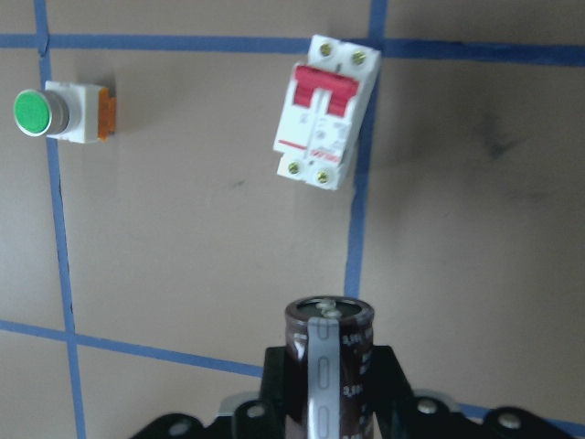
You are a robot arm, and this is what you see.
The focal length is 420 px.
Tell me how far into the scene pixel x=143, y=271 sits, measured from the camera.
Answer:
about 13.2 in
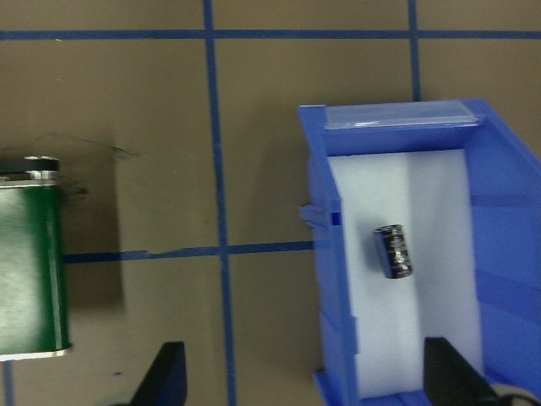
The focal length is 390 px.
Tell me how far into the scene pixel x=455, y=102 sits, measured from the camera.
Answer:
about 16.5 in
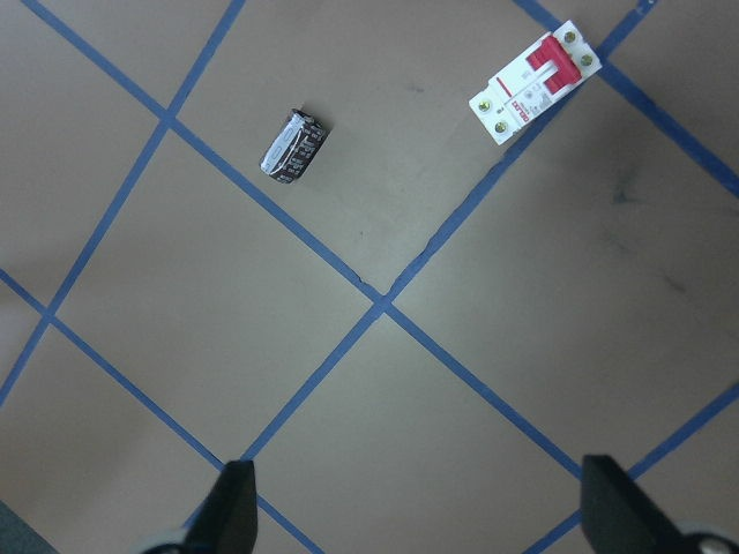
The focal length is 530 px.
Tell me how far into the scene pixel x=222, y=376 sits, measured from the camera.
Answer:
about 19.6 in
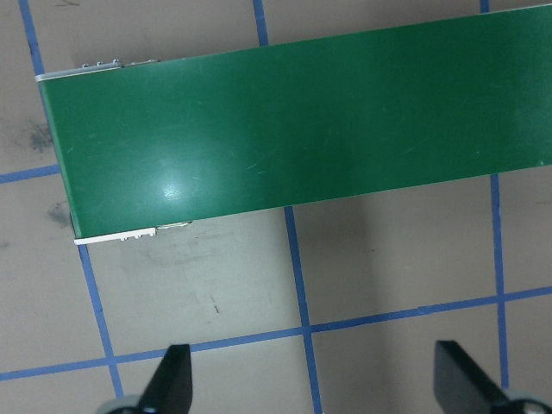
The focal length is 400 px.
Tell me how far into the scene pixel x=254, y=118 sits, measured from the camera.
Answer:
about 14.8 in
